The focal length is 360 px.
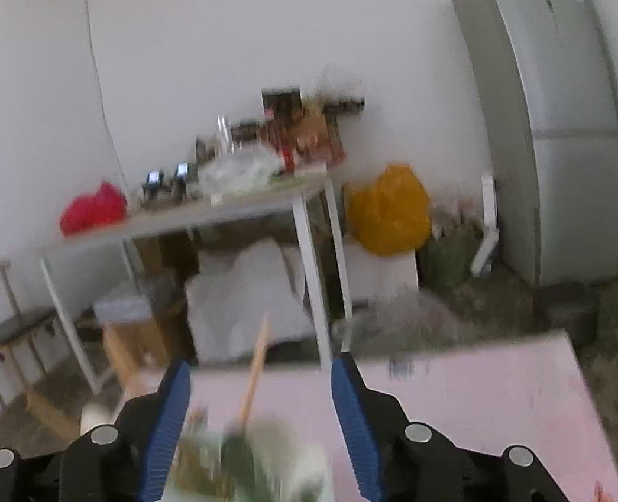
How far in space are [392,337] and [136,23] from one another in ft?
8.640

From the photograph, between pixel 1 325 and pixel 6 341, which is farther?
pixel 1 325

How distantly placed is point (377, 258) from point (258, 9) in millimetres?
1689

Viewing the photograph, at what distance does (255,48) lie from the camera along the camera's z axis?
2.004 meters

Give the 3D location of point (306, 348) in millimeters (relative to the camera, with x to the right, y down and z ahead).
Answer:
(-8, 415, 1520)

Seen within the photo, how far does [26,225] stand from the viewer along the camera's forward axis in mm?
1603

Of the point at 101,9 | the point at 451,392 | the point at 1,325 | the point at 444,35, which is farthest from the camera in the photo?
the point at 101,9

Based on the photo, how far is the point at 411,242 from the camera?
1701 millimetres

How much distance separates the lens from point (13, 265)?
147.9 cm

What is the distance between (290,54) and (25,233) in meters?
1.877

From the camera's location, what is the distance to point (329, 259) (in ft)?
5.949

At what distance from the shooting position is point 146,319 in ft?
4.413

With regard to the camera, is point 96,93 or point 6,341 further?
point 96,93

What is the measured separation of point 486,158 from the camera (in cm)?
194.6

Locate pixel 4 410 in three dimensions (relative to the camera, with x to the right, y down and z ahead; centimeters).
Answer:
(-149.8, 78.5, 121.0)

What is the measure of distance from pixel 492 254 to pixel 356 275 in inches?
35.29

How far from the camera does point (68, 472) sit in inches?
2.05

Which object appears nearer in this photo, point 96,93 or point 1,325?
point 1,325

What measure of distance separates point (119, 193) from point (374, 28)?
1690 mm

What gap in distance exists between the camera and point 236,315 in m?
1.553

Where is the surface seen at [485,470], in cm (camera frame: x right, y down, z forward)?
(4.4, 5.0, 6.8)

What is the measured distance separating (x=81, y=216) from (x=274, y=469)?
132.6 centimetres

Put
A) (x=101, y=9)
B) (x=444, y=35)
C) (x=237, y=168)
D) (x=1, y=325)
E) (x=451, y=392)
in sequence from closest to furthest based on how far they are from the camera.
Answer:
(x=451, y=392)
(x=237, y=168)
(x=1, y=325)
(x=444, y=35)
(x=101, y=9)
